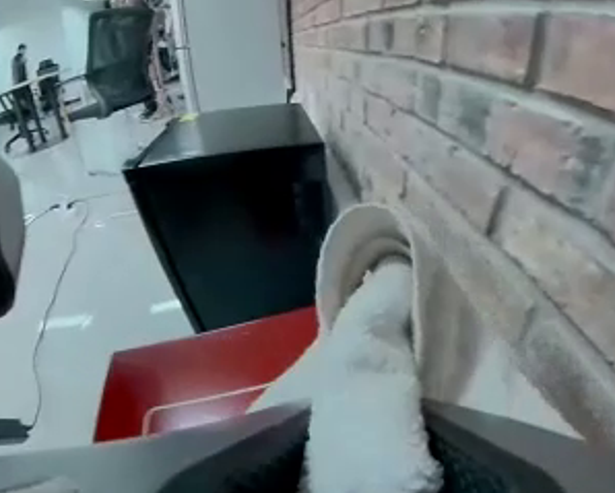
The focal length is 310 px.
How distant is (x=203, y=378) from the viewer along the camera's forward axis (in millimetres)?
147

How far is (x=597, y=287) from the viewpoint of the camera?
12.7cm

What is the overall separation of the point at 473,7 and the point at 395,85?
184 mm

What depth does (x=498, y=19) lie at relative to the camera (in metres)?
0.162

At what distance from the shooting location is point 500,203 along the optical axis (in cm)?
20.6

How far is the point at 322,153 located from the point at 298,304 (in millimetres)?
406

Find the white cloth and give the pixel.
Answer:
(362, 413)

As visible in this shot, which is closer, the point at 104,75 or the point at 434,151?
the point at 434,151

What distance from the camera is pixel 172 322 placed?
905mm

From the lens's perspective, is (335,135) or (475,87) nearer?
(475,87)

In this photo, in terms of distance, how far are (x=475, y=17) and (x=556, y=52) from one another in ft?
0.299

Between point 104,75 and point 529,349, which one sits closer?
point 529,349

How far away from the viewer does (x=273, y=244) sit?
684mm

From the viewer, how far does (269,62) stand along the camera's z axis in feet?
5.433

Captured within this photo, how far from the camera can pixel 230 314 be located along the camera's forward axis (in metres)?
0.794

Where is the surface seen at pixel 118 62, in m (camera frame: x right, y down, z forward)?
(-1.194, -1.097, 1.676)

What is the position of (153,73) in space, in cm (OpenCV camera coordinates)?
(-114.1, -122.1, 204.5)

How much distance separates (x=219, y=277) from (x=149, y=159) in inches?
11.40
